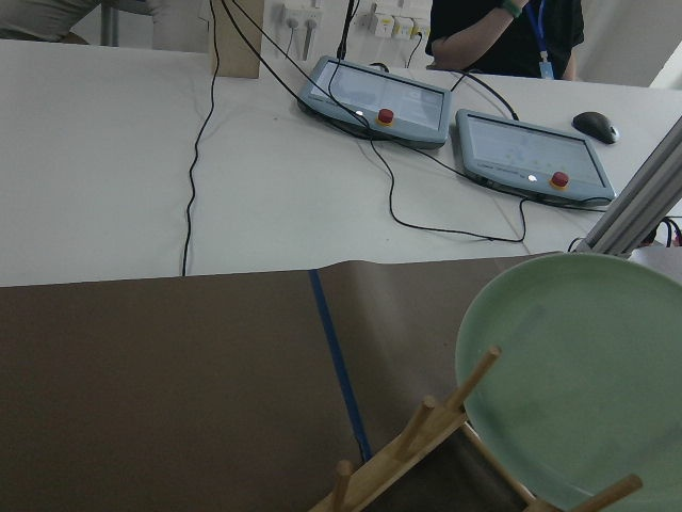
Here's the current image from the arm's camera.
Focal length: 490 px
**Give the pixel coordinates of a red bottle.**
Not found

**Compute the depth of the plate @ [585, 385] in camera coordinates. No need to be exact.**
0.37 metres

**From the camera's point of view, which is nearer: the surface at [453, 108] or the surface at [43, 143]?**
The surface at [43, 143]

